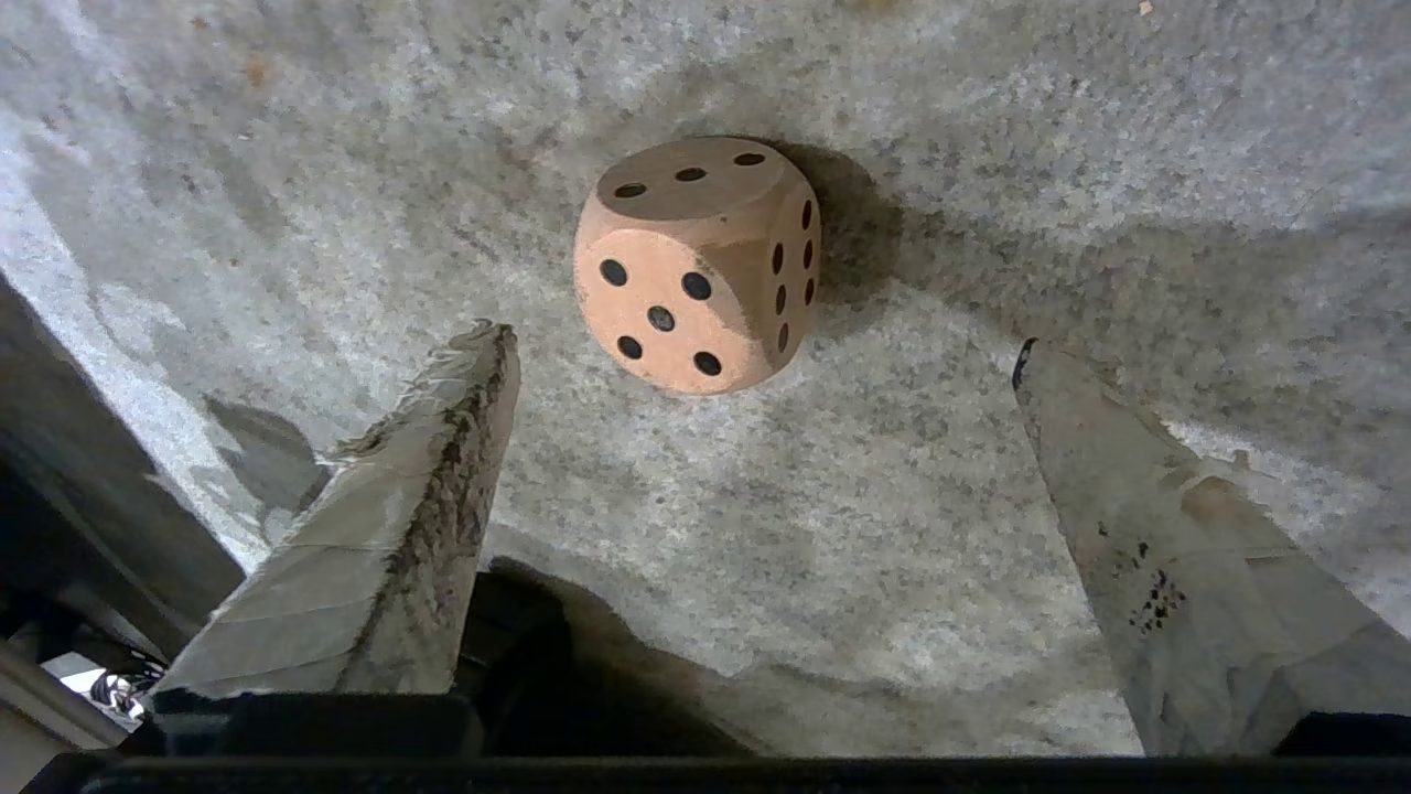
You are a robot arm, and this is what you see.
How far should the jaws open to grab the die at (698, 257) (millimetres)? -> Approx. 62 mm.
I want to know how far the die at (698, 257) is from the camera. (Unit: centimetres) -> Approx. 15.3 cm.
